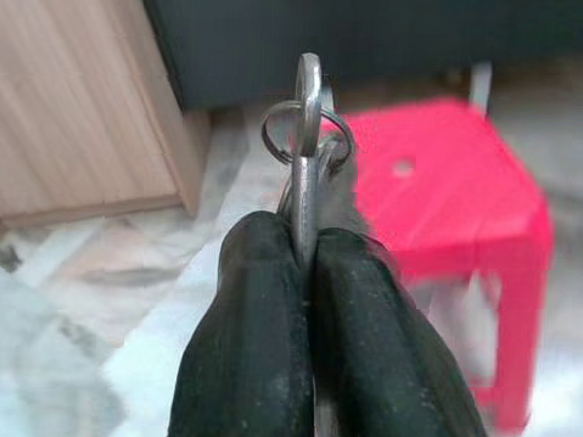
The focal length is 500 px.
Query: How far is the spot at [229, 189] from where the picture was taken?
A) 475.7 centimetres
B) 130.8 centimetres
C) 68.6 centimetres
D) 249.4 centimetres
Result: B)
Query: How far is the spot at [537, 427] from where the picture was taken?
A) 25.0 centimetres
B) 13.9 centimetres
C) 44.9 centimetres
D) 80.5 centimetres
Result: D)
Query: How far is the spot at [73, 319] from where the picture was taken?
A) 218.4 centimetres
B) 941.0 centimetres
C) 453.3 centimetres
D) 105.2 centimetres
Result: D)
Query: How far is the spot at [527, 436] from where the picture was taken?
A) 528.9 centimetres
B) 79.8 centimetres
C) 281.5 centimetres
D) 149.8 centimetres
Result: B)
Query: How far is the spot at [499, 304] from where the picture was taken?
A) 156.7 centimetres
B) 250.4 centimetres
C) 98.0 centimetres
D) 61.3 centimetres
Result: D)
